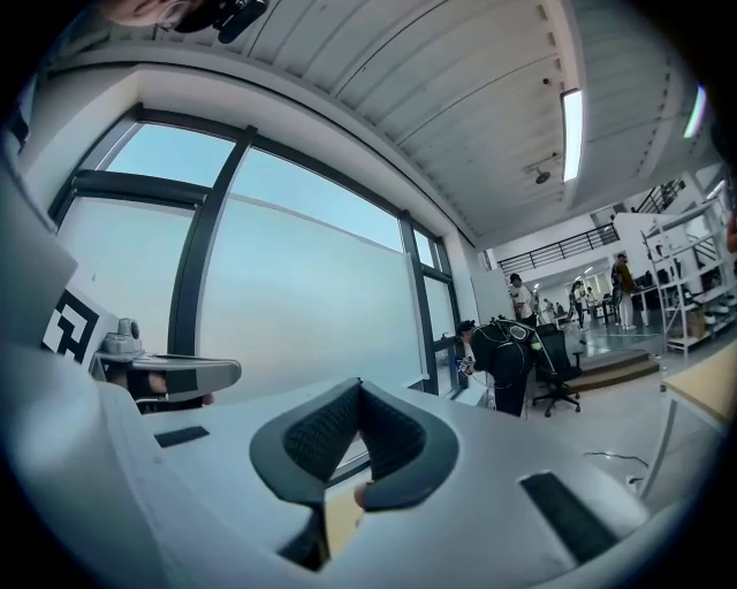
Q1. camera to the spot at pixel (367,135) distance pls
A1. 108.9cm.

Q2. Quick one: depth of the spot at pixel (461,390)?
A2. 181.2cm.

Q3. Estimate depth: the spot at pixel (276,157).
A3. 101.1cm.

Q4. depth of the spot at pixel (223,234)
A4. 69.8cm.

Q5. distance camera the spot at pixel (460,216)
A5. 232.1cm.

